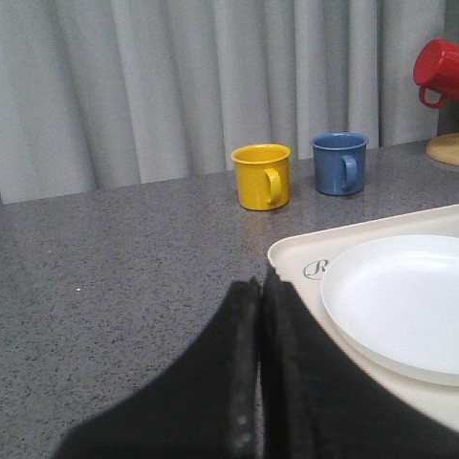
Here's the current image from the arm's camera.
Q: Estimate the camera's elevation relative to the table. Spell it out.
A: twenty-four centimetres
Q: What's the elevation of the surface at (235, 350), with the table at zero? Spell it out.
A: nineteen centimetres
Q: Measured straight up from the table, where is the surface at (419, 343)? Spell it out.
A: zero centimetres
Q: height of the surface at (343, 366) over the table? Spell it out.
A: nineteen centimetres
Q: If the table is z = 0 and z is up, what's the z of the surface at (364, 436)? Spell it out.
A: nineteen centimetres
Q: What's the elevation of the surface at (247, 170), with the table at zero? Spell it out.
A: six centimetres
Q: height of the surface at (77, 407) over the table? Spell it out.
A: zero centimetres
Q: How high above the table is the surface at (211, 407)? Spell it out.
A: nineteen centimetres
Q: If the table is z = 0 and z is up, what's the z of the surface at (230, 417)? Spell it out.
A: nineteen centimetres
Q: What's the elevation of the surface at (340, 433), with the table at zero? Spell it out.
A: nineteen centimetres
